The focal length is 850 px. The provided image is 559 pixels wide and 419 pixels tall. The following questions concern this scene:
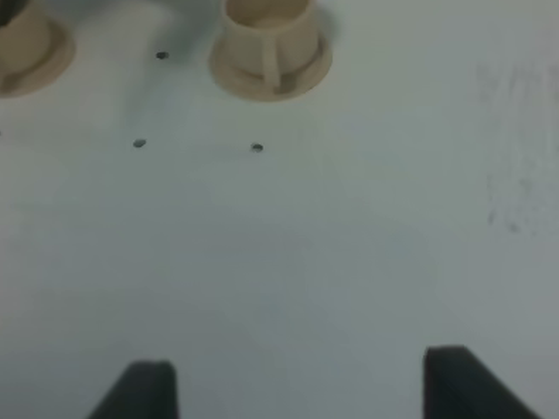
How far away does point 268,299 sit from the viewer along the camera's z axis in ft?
1.367

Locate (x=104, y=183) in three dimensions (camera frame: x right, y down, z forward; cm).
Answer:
(-9.8, -1.5, 47.3)

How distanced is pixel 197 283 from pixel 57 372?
7.8cm

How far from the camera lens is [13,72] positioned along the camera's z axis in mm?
519

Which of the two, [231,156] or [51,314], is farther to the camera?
[231,156]

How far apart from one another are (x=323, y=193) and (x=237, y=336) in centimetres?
9.6

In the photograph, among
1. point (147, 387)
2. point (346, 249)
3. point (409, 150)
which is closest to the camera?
point (147, 387)

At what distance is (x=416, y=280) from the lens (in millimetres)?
416

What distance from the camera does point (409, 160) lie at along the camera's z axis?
46.4 cm

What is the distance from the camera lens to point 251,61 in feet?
1.601

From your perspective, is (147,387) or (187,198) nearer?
(147,387)

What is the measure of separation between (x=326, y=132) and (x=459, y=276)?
118 millimetres

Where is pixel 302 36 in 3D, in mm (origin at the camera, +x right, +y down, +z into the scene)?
(13, -99, 483)

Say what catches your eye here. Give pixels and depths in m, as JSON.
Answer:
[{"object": "table", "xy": [402, 231], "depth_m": 0.435}]

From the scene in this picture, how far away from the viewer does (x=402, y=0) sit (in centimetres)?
55.1

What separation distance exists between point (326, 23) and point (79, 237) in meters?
0.212

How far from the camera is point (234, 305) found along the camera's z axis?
41.6 centimetres

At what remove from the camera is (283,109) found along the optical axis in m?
0.497
